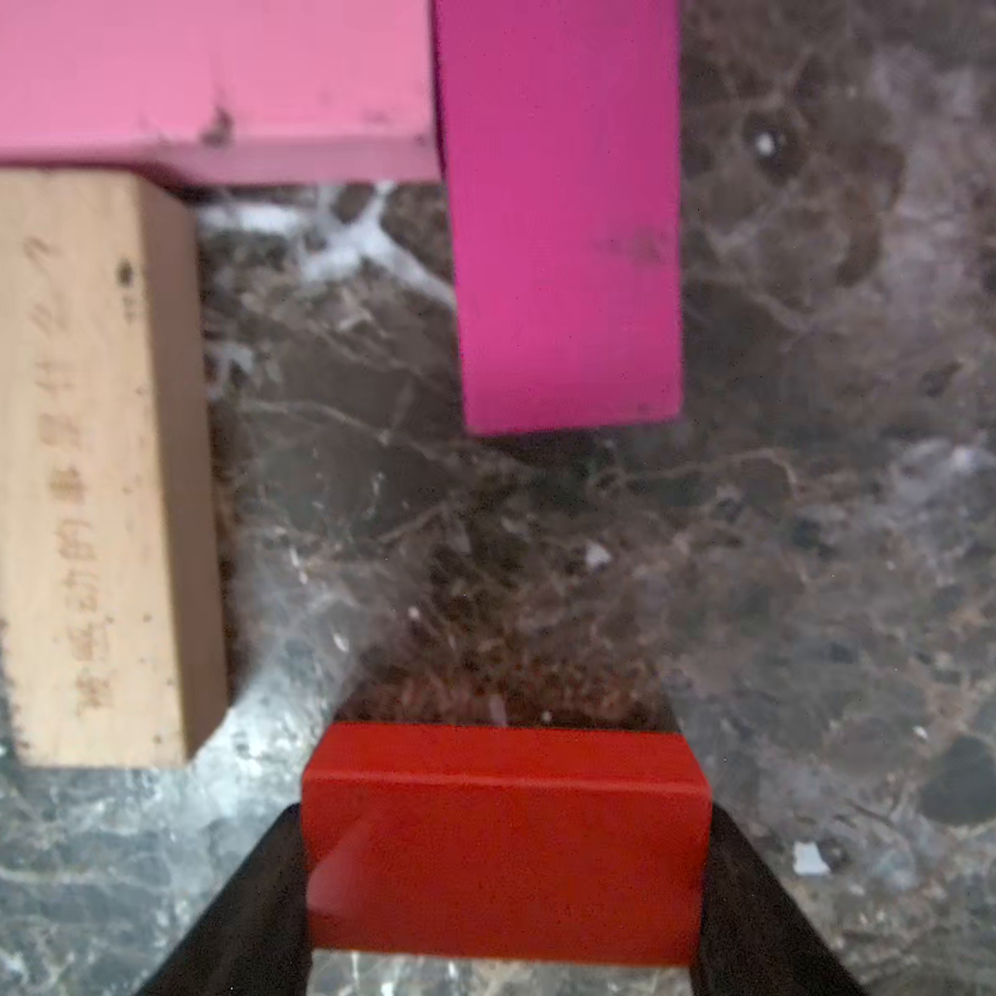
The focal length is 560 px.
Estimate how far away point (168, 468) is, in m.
0.077
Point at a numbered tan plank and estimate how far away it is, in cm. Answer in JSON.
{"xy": [66, 251], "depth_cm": 6.9}
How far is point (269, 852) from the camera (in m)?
0.080
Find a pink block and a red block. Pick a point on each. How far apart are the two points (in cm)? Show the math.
Pink block: at (194, 91), depth ≈ 6.6 cm
Red block: at (487, 842), depth ≈ 8.3 cm
Offset across the image ≈ 9.8 cm
Depth offset = 8.3 - 6.6 = 1.7 cm
Straight-line distance = √(offset across the image² + depth offset²) = √(9.8² + 1.7²) = 9.9 cm
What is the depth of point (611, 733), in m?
0.094
